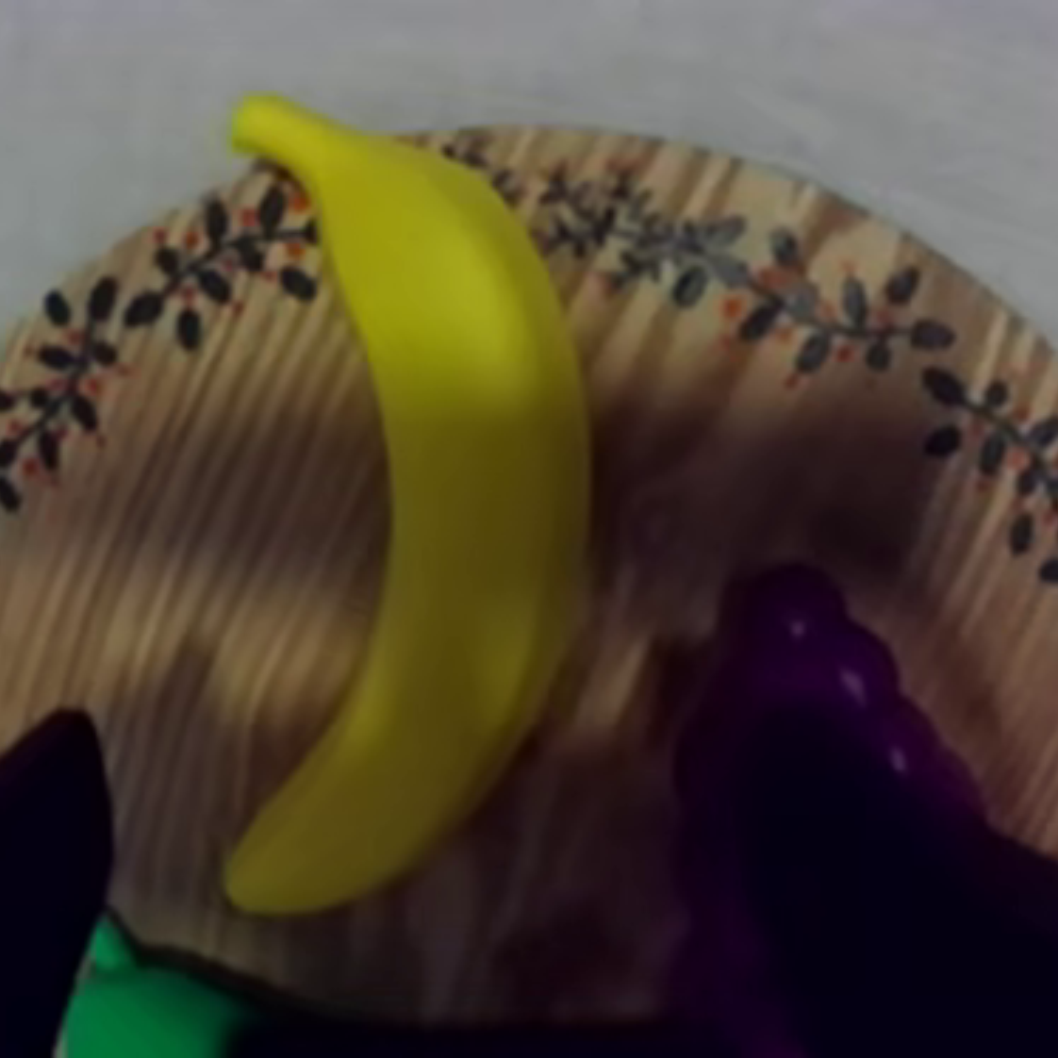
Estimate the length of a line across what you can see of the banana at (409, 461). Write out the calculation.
Real size ≈ 13.3 cm
Endpoints: (407, 871), (412, 149)
Apparent size = √((412 − 407)² + (871 − 149)²) = 722 px
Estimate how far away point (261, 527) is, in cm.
22.1
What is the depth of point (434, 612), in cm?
18.6
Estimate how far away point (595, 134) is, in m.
0.206
